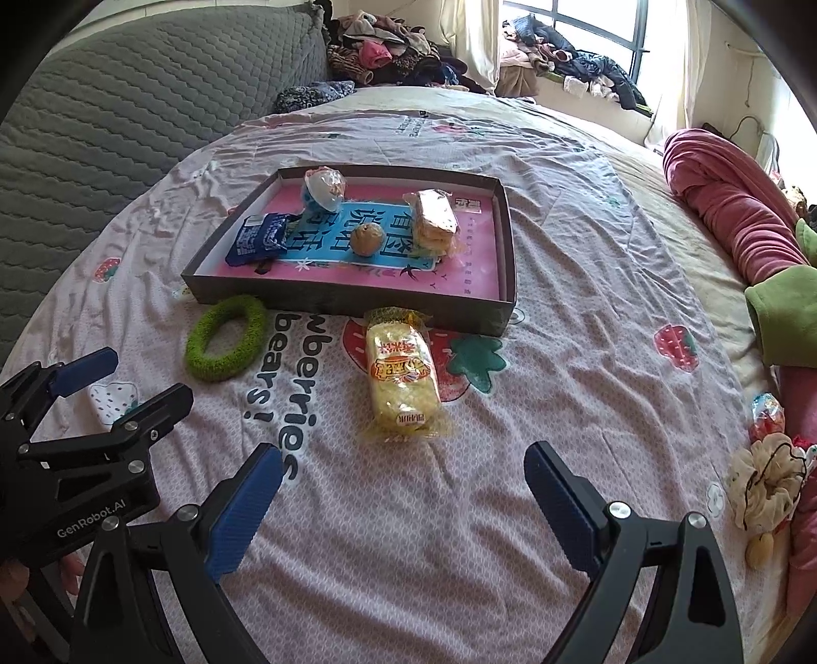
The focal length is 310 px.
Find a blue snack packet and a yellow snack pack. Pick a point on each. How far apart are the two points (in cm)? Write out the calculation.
Blue snack packet: pixel (262, 234), depth ≈ 27.9 cm
Yellow snack pack: pixel (407, 404), depth ≈ 17.1 cm
Difference across the image ≈ 21.2 cm
Depth difference = 27.9 − 17.1 = 10.8 cm
Distance = √(difference across the image² + depth difference²) = √(21.2² + 10.8²) = 23.8 cm
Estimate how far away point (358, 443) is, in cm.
18.1
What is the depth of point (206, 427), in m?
0.183
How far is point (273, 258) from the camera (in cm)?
29.3
